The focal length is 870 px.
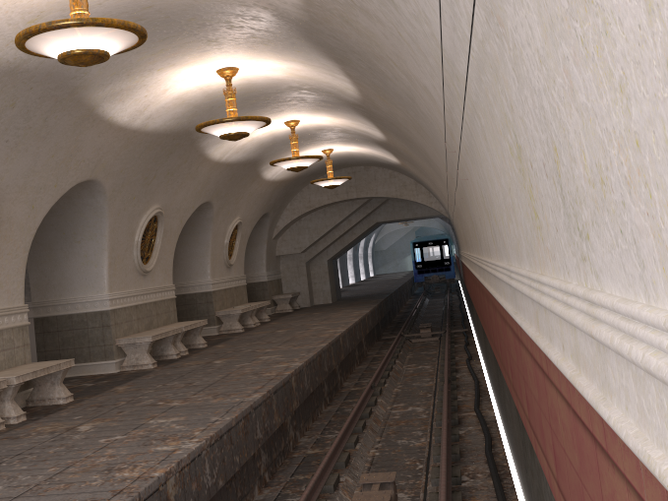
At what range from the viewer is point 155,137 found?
13.0 meters

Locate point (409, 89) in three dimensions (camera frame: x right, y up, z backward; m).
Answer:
(0.65, 1.38, -7.45)

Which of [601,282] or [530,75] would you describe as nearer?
[601,282]

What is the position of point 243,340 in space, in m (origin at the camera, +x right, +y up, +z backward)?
(-1.78, -1.75, -17.16)

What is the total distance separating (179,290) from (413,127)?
33.7ft

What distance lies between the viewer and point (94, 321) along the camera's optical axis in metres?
13.5

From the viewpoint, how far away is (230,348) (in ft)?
50.8

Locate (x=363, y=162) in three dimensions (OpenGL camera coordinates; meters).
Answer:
(0.82, 2.46, -24.50)

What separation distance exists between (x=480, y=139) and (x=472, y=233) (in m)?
5.47

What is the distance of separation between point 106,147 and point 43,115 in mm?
2126

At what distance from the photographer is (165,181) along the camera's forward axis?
14861 millimetres

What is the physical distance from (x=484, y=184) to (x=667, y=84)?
13.0 ft

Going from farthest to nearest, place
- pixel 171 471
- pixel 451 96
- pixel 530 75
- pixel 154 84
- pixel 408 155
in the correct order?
1. pixel 408 155
2. pixel 154 84
3. pixel 171 471
4. pixel 451 96
5. pixel 530 75

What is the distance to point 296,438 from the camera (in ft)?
38.8

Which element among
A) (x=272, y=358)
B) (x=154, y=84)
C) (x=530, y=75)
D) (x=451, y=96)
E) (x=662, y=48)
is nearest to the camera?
(x=662, y=48)

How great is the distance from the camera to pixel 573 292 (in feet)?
6.64

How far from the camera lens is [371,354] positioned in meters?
21.5

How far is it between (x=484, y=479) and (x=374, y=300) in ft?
58.2

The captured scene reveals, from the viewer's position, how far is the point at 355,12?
244 inches

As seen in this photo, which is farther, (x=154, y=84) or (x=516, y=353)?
(x=154, y=84)

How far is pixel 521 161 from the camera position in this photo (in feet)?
8.85

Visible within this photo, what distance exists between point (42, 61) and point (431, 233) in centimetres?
5656

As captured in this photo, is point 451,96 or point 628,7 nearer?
point 628,7
